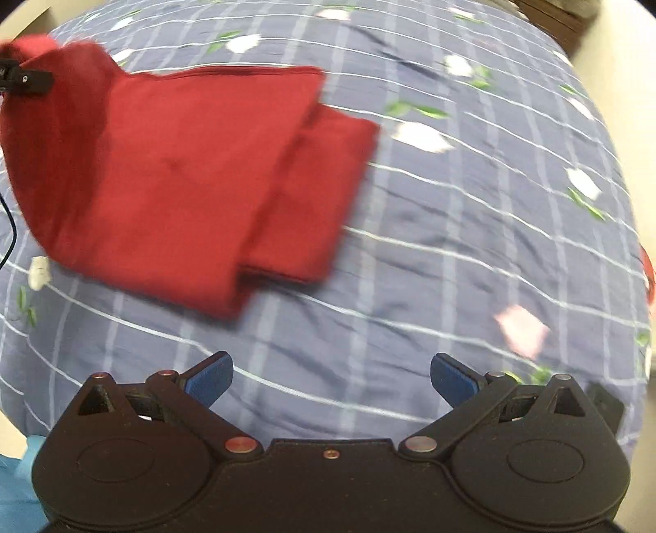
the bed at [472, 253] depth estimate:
24.1 cm
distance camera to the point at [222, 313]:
19.4 cm
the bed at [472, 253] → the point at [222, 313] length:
20.2 cm
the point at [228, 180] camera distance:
23.1 cm
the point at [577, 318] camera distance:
22.5 cm
